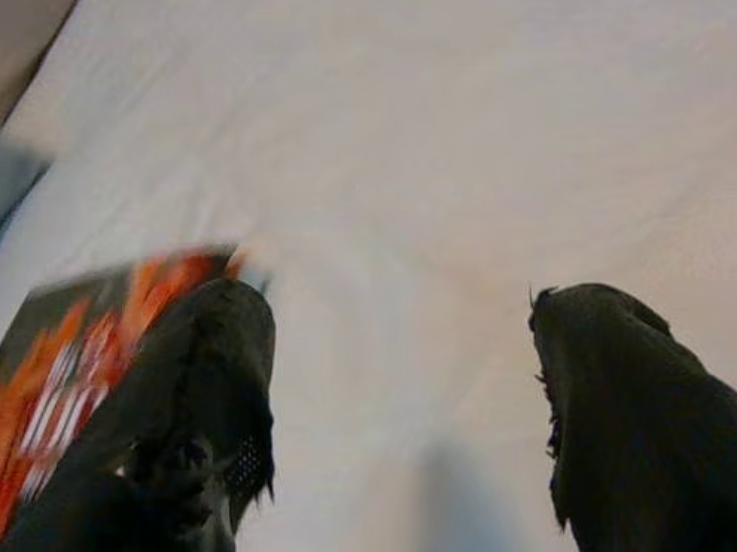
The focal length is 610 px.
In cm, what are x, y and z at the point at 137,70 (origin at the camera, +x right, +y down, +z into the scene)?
(-16.7, -14.9, 42.6)

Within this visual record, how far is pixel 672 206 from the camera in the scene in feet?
0.557

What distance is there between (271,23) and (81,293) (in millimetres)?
197

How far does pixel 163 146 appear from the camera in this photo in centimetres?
33.8

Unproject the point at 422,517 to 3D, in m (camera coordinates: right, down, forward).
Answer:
(0.014, 0.062, 0.158)

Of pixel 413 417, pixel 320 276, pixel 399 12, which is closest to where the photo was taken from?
pixel 413 417

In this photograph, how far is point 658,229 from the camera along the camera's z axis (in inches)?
6.62

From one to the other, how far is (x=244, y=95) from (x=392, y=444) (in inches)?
8.79

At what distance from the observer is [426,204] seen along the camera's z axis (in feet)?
0.709

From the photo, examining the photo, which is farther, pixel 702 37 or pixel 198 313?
pixel 702 37

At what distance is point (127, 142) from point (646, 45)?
0.968ft

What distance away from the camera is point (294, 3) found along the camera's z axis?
35.8cm

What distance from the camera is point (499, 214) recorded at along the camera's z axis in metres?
0.198

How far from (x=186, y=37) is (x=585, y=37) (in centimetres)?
29.6

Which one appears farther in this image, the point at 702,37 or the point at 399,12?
the point at 399,12

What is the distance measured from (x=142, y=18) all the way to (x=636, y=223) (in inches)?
17.84

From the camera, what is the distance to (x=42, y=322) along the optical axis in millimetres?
275

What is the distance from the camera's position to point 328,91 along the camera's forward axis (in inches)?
11.32

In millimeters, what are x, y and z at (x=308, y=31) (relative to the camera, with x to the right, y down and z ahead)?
(-33, -137, 330)

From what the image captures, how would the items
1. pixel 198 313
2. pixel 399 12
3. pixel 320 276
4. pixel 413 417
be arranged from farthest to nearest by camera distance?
pixel 399 12 → pixel 320 276 → pixel 413 417 → pixel 198 313

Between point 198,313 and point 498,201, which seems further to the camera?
point 498,201

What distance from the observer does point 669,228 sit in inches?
6.57
